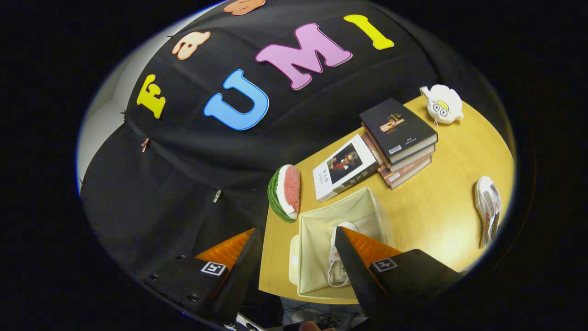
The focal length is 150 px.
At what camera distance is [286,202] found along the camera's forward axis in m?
0.557

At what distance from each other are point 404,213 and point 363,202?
15.3 centimetres

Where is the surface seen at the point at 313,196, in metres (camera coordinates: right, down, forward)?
(0.062, 0.121, 0.612)

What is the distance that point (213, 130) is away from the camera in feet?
2.342

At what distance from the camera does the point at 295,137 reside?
78.0 cm

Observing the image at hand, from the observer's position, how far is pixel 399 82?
0.513 meters

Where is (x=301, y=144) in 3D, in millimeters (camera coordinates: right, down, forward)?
(15, -168, 813)

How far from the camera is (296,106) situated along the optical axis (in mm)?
651

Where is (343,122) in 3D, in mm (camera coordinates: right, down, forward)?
(233, -291, 712)

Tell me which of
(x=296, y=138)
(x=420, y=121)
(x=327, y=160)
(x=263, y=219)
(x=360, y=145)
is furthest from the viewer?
(x=263, y=219)

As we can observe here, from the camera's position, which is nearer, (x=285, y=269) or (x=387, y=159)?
(x=387, y=159)

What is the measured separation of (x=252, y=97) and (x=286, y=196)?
1.762ft

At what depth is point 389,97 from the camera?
1.913 ft

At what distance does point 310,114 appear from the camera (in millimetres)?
684

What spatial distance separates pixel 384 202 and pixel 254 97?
0.717 meters

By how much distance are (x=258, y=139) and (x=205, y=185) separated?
1.857 ft

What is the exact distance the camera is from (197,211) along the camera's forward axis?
80.3 centimetres

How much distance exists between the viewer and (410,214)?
0.309 metres

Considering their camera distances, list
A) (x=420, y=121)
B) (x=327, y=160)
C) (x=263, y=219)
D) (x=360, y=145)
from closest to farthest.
(x=420, y=121) → (x=360, y=145) → (x=327, y=160) → (x=263, y=219)

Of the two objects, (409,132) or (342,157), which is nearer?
(409,132)

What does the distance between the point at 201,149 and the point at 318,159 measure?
27.28 inches

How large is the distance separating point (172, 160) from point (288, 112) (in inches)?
34.42

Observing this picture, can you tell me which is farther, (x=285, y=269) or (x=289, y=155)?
(x=289, y=155)
